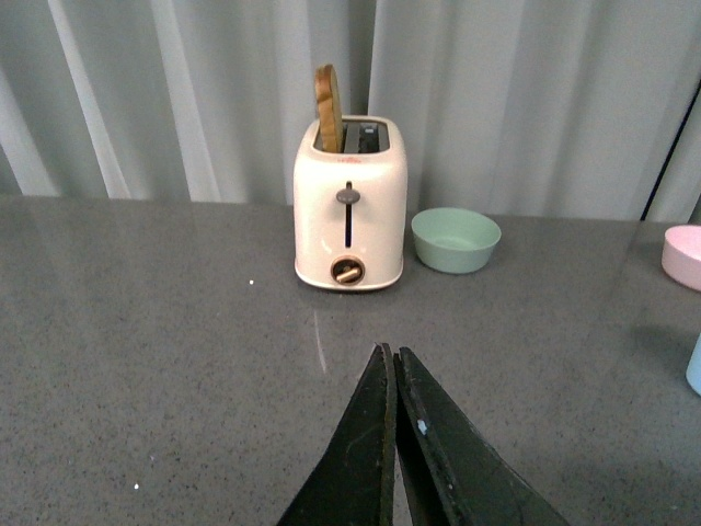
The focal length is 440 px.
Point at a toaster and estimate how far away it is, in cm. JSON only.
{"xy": [351, 208], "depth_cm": 45.8}
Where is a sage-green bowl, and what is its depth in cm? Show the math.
Location: (456, 238)
Edge pixels: (413, 241), (498, 241)
Apparent span = 498 − 413 = 85 px
Physical span ≈ 11.5 cm
Distance = focal length × physical span ÷ apparent span = 440 × 11.5 ÷ 85 = 59.5 cm
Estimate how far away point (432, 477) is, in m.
0.067
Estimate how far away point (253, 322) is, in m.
0.488
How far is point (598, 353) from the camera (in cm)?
45.5
